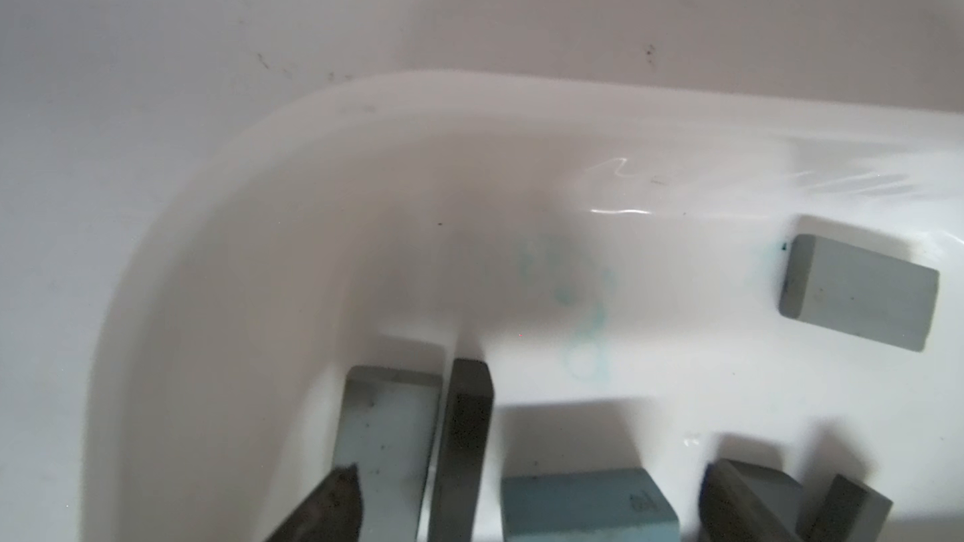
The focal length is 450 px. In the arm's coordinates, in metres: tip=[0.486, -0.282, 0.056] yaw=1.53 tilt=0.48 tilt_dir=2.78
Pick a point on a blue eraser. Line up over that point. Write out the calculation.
Blue eraser: pixel (587, 521)
Going straight down, the gripper lands at: (505, 415)
Gap right in the picture ≈ 0.019 m
Gap up in the picture ≈ -0.019 m
Picture right, in the arm's axes = (cos(yaw), sin(yaw)) = (cos(1.53), sin(1.53)) = (0.041, 0.999)
Picture up, in the arm's axes = (-sin(yaw), cos(yaw)) = (-0.999, 0.041)
Move = gap right × picture right + gap up × picture up = 0.019 × (0.041, 0.999) + (-0.019) × (-0.999, 0.041) = (0.020, 0.018) m
New position = tip + move = (0.486, -0.282) + (0.020, 0.018) = (0.506, -0.264) m
Length of the move = √(0.020² + 0.018²) = 0.027 m
Already lined up (within 0.02 m)? 0.027 ≥ 0.02, so no
